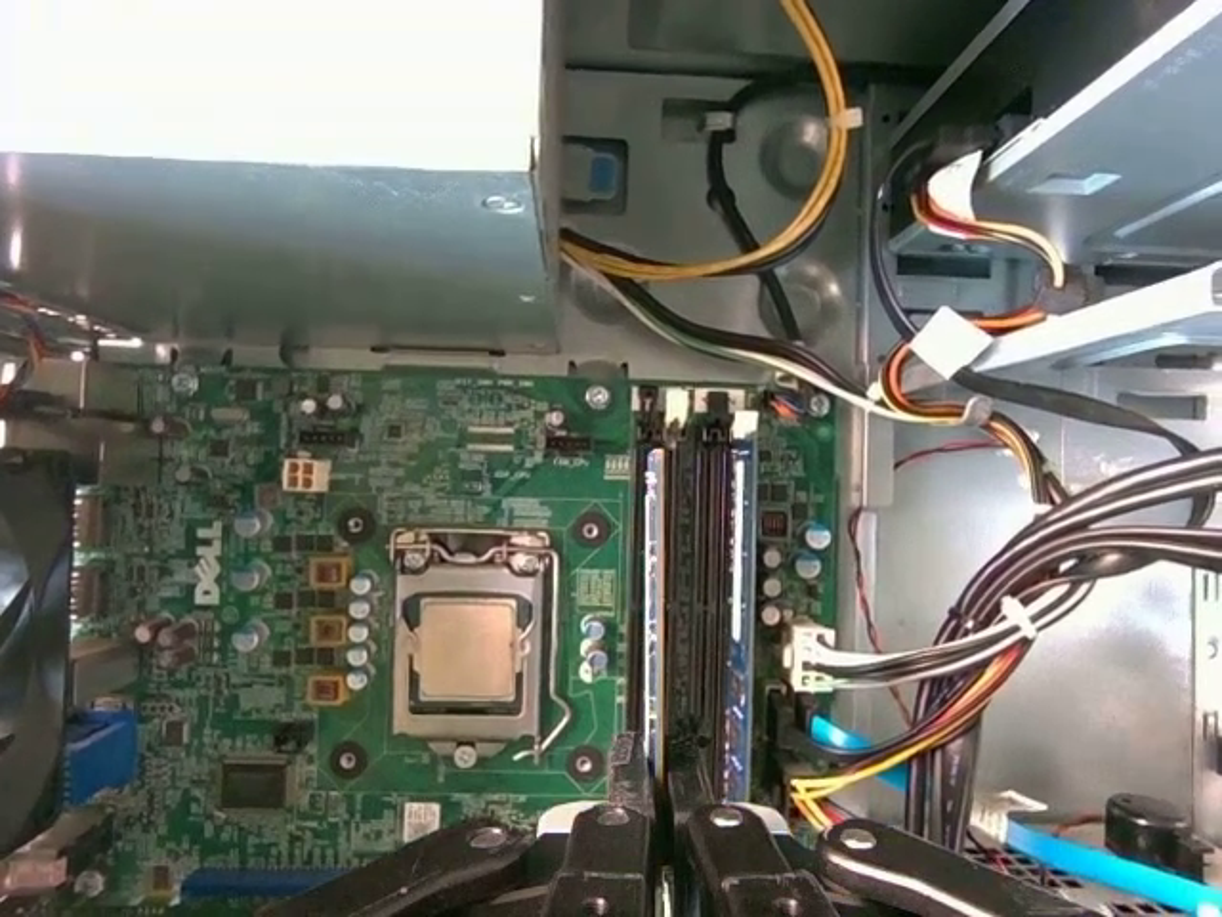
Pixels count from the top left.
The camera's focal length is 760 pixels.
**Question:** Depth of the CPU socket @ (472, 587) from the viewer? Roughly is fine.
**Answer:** Depth: 24 centimeters.

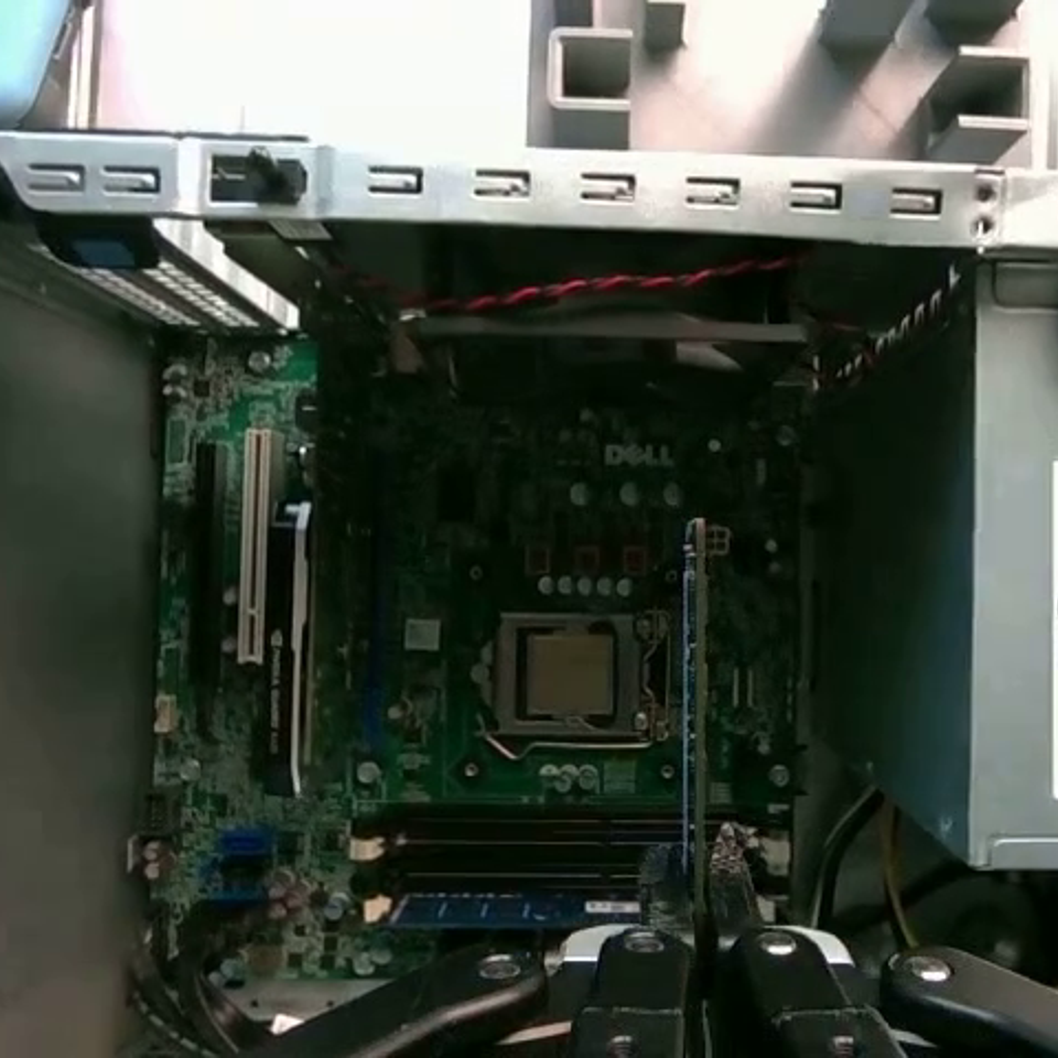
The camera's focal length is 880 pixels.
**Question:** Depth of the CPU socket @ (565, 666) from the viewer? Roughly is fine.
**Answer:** Depth: 33 centimeters.

